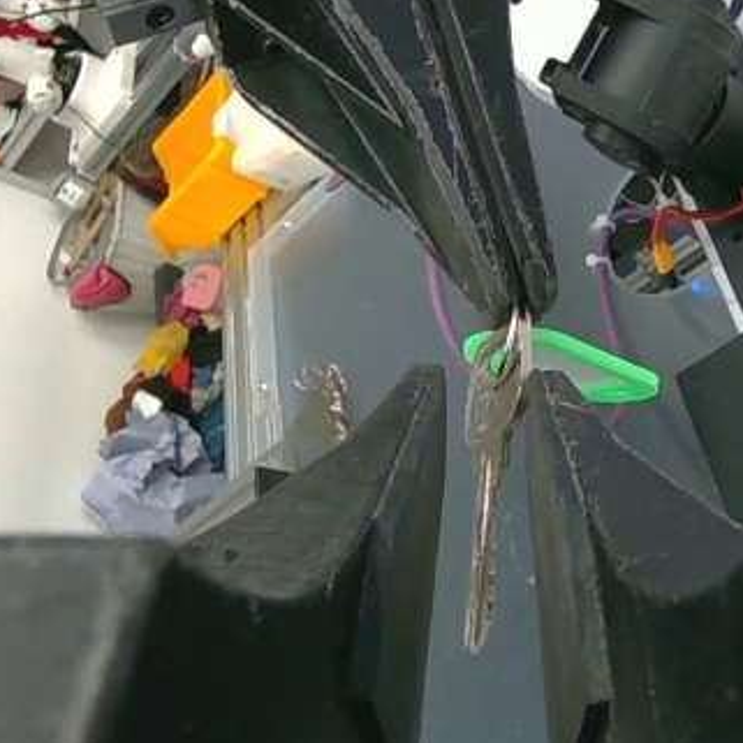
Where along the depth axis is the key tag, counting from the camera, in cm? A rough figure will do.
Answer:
18
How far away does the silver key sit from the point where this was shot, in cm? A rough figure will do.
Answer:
15
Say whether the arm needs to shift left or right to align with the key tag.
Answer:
right
